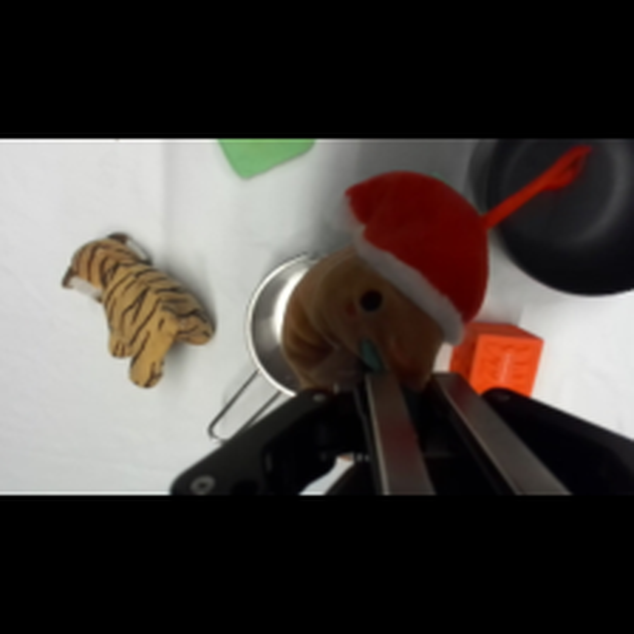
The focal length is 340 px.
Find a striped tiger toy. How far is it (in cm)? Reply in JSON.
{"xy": [140, 304], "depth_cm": 27.7}
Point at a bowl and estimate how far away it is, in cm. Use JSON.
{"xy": [567, 213], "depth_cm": 31.1}
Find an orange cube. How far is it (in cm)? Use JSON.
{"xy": [499, 358], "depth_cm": 29.4}
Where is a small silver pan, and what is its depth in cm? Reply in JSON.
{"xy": [270, 329], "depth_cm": 32.4}
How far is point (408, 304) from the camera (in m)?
0.128
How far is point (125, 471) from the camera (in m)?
0.394
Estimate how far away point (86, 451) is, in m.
0.391
